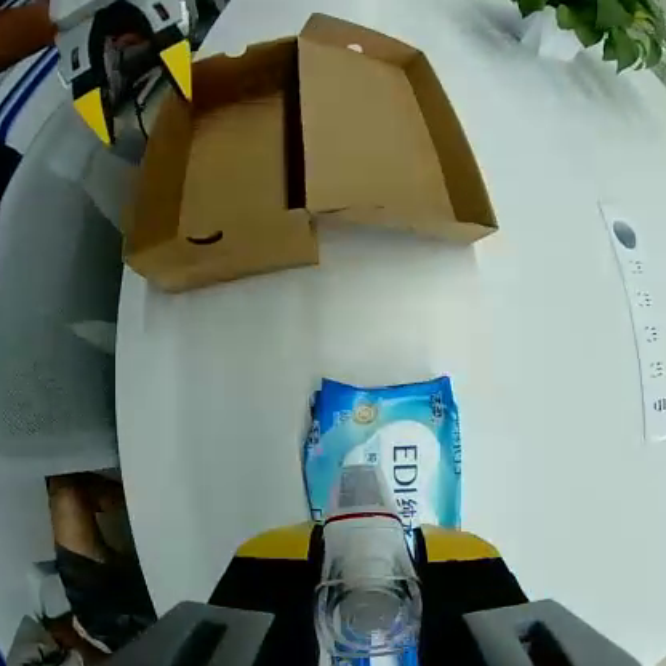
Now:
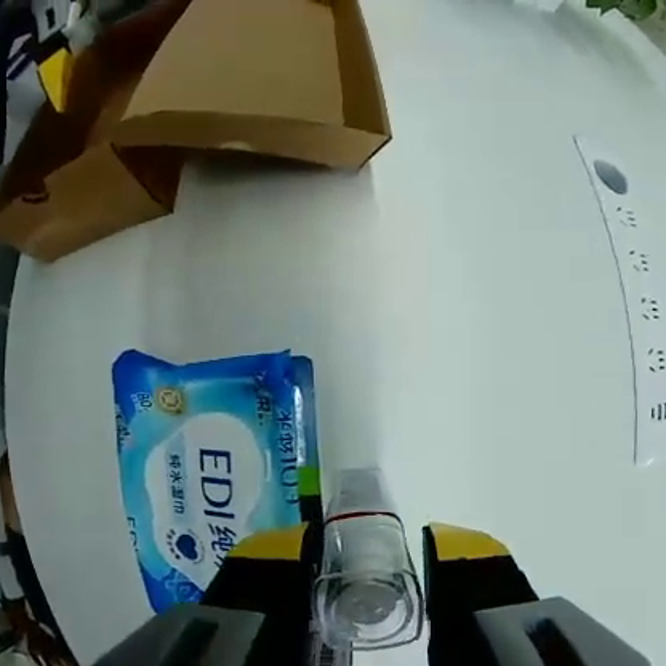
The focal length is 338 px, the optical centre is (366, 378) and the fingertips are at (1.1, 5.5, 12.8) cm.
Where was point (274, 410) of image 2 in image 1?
[447, 415]
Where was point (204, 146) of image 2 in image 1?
[376, 225]
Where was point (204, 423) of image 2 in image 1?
[395, 428]
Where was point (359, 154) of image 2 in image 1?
[473, 238]
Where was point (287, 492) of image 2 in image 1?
[456, 467]
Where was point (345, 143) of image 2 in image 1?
[464, 230]
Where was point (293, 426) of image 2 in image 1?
[458, 425]
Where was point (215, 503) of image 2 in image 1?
[403, 483]
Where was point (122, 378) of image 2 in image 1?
[326, 400]
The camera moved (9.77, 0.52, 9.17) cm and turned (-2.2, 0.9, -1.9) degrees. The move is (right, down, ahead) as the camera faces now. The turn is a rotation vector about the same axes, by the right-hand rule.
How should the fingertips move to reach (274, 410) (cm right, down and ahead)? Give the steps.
In image 1: (447, 415)
Lens distortion: small
With the camera's turn undone = (447, 415) rotated by (2.2, -0.9, 1.9) degrees = (440, 404)
Disparity in x = 440 - 274 = 166 px
Pixels from centre = 440 - 366 = 74 px
Depth = (focal length * move right - pixels from centre * move ahead) / disparity = (338 * 9.77 - 74 * 9.17) / 166 = (3302.26 - 678.58) / 166 = 2623.68 / 166 = 15.8 cm
Right of the camera = (x - centre x) * depth / focal length = (274 - 366) * 15.8 / 338 = -4.3 cm
Down from the camera = (y - centre y) * depth / focal length = (410 - 378) * 15.8 / 338 = 1.5 cm
Offset = (right, down, depth) - fingertips = (-4.3, 1.5, 15.8) - (1.1, 5.5, 12.8) = (-5.4, -4.0, 3.0) cm
Would closing now pinch that exact spot? no
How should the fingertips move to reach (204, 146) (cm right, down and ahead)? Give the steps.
In image 1: (376, 225)
Lens distortion: too large to triangulate
Estimated depth ~ 13.9 cm
Right of the camera ~ -9.0 cm
Down from the camera ~ -12.9 cm
Offset = (right, down, depth) - fingertips = (-9.0, -12.9, 13.9) - (1.1, 5.5, 12.8) = (-10.1, -18.4, 1.1) cm
Would closing now pinch that exact spot? no
